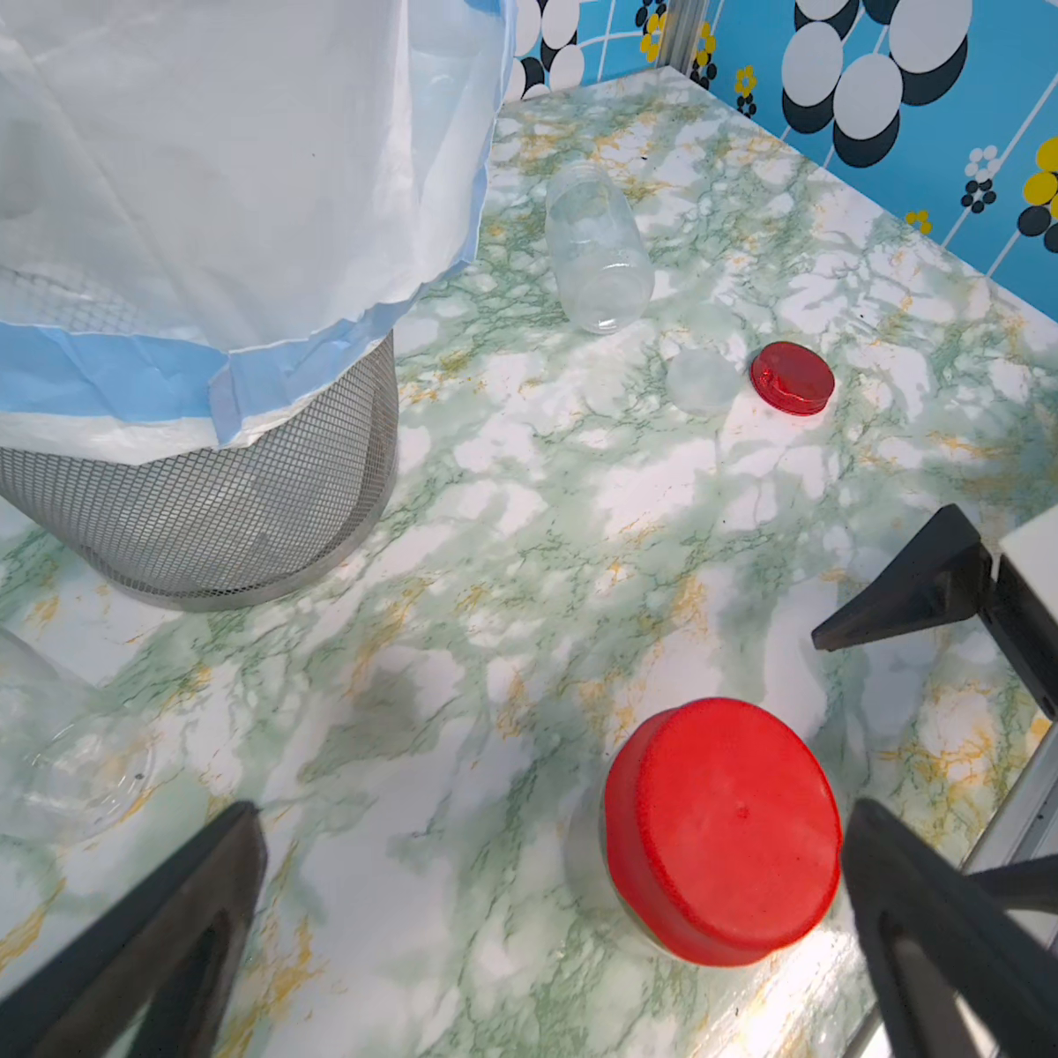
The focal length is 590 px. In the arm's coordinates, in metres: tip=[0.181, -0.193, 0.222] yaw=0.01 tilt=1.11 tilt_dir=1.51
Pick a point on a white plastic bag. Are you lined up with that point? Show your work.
White plastic bag: pixel (51, 226)
Going straight down, the gripper lands at: (480, 915)
Error right in the picture ≈ -0.114 m
Error up in the picture ≈ 0.109 m
Picture right, in the arm's axes = (cos(yaw), sin(yaw)) = (cos(0.01), sin(0.01)) = (1.000, 0.010)
Picture up, in the arm's axes = (-sin(yaw), cos(yaw)) = (-0.010, 1.000)
Move = error right × picture right + error up × picture up = -0.114 × (1.000, 0.010) + 0.109 × (-0.010, 1.000) = (-0.115, 0.108) m
Target = tip + move = (0.181, -0.193) + (-0.115, 0.108) = (0.066, -0.085) m
Distance to move = √((-0.115)² + 0.108²) = 0.158 m
Lined up (within 0.02 m)? 0.158 ≥ 0.02, so no
